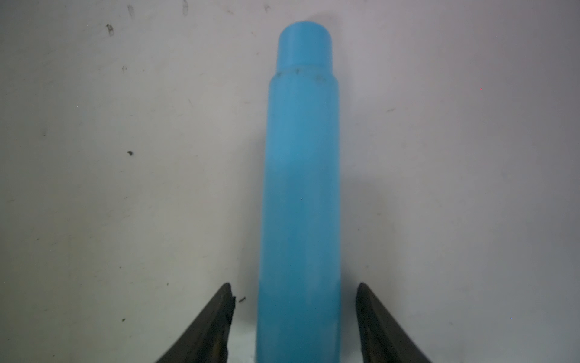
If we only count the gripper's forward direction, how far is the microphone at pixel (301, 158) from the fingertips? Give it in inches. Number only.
0.4
